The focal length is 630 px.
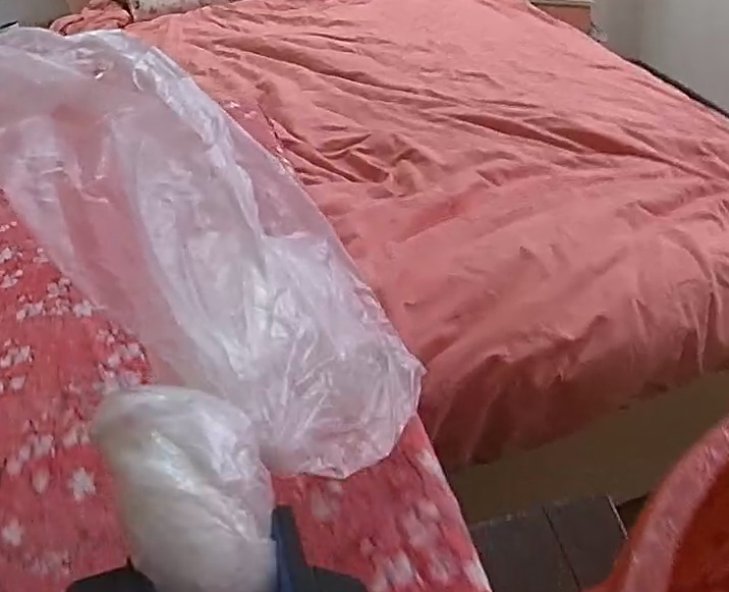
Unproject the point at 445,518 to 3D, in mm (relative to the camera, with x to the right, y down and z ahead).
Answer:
(25, 61, 169)

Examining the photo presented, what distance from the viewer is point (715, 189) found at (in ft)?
2.892

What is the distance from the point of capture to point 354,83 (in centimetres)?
120.9

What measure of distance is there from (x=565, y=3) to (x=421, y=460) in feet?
7.984

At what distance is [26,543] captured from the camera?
0.498 ft

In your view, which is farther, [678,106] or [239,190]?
[678,106]

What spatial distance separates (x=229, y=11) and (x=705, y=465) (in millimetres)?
1850

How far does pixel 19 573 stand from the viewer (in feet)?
0.473

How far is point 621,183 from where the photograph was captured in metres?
0.858

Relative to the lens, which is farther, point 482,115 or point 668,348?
point 482,115

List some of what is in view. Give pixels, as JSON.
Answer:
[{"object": "clear plastic bag", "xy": [180, 251]}]

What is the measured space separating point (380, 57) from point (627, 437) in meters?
1.017

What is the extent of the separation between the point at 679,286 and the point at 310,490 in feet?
2.034

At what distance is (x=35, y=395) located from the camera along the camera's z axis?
7.81 inches

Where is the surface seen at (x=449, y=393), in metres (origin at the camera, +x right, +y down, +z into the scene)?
(0.080, 0.088, 0.576)

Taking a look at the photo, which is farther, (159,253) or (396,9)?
(396,9)

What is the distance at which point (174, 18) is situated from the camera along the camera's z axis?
1.695 metres

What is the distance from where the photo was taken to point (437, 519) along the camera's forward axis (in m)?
0.169
